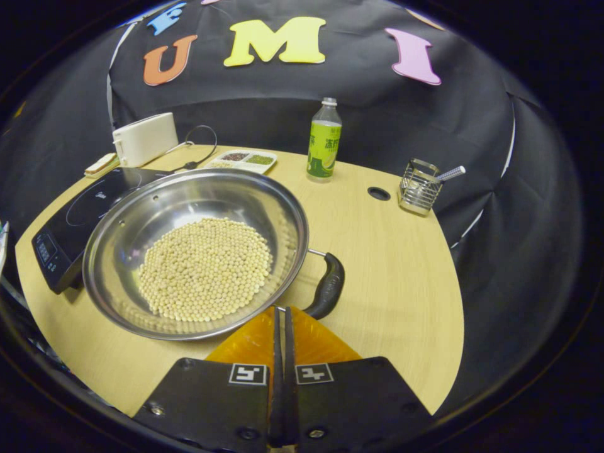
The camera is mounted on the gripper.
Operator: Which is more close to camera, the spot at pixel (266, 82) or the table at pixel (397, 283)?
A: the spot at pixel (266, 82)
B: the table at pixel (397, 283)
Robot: B
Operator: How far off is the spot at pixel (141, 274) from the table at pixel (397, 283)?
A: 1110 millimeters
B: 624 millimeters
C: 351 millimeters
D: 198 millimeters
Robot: C
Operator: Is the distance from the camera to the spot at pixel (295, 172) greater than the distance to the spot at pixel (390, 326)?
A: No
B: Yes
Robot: B
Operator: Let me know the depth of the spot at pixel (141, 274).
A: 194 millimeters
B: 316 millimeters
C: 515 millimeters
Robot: A
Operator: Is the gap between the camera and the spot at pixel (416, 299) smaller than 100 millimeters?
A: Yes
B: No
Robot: B
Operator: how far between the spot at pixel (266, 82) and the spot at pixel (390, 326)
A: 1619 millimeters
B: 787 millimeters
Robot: B
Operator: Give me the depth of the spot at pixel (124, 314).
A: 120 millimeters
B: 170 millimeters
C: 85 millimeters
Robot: A
